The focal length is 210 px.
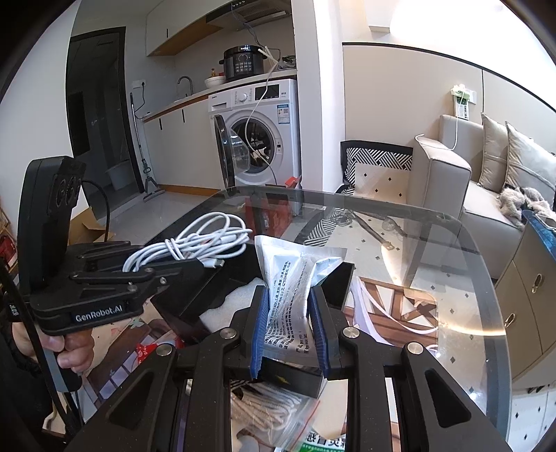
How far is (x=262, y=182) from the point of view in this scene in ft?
4.13

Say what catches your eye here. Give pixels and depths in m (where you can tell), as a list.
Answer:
- grey sofa (487, 181)
- white washing machine (264, 132): 1.091 m
- green-printed sachet (323, 443)

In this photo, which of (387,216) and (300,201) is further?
(300,201)

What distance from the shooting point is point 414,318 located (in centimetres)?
21.8

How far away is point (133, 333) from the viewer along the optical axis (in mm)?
217

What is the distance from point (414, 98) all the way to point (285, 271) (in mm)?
1566

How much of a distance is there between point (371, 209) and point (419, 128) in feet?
3.84

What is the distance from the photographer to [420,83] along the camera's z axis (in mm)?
920

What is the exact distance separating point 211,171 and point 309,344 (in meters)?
1.75

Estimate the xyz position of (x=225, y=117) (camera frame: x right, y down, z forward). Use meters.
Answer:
(-0.391, -0.760, 1.120)

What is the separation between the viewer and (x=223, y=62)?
39.69 inches

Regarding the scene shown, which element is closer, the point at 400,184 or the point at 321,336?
the point at 321,336

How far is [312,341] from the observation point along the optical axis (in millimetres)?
103

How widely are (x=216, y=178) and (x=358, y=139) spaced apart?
1.16m

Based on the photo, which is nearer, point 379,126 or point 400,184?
point 379,126

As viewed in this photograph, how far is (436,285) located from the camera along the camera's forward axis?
0.26 m

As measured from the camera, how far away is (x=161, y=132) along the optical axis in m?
1.59

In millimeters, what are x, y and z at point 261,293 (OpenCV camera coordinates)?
(-14, 28, 110)
